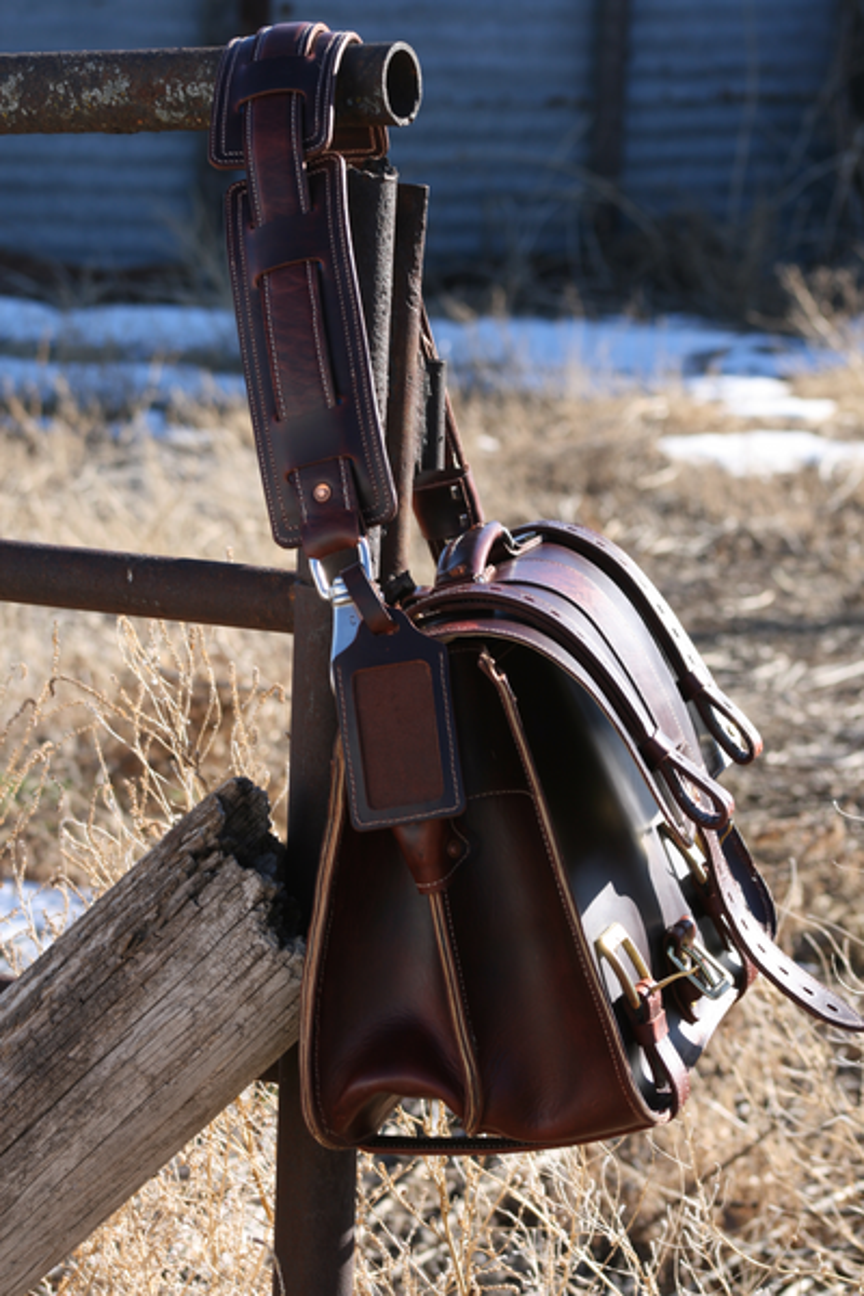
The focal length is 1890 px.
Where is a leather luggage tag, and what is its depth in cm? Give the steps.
Location: (398, 726)
Opposite edges: (389, 610), (407, 821)
Size in pixels = √((407 − 389)² + (821 − 610)²) = 212 px
True size ≈ 12.0 cm
Depth = focal length × true size / size in pixels = 1890 × 12.0 / 212 = 107.0 cm
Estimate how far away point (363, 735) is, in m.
1.07
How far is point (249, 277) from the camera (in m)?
1.11
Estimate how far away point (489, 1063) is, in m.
1.12
